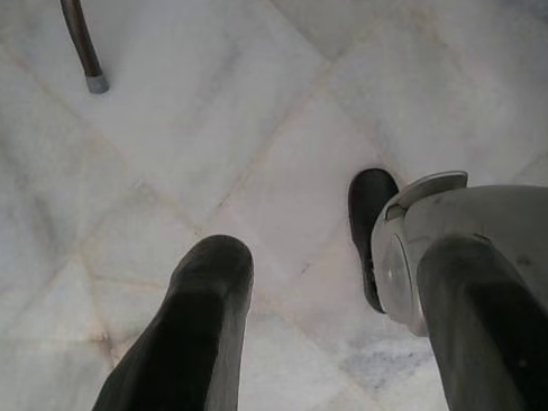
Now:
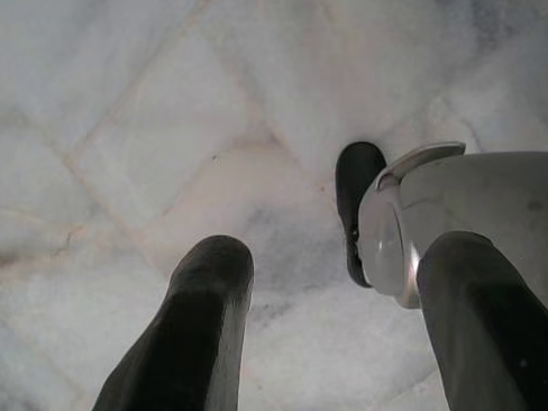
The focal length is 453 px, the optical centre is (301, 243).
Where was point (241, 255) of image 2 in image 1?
on the gripper
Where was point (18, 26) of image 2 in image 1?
[145, 106]
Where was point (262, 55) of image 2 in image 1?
[391, 110]
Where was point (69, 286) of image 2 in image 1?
hidden
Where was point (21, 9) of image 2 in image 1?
[148, 89]
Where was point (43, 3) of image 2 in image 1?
[168, 81]
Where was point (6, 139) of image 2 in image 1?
[137, 217]
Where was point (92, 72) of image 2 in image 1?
[221, 143]
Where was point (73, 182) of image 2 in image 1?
hidden
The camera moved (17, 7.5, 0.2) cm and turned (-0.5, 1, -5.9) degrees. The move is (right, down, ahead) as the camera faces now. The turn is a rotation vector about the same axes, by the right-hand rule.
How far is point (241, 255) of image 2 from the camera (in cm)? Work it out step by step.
Match in image 1: it moves with the camera, so can't triangulate
Depth ≈ 9.8 cm
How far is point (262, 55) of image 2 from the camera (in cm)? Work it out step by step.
Match in image 1: (391, 110)
Lens distortion: small
Corrected for the turn = (391, 110) rotated by (0.5, -1, 5.9) degrees = (396, 116)
Parallax in x = 396 - 262 = 134 px
Pixels from centre = 396 - 301 = 95 px
Depth = (focal length * move right - pixels from centre * move ahead) / parallax = (453 * 17 - 95 * 0.2) / 134 = (7701 - 19) / 134 = 7682 / 134 = 57.3 cm
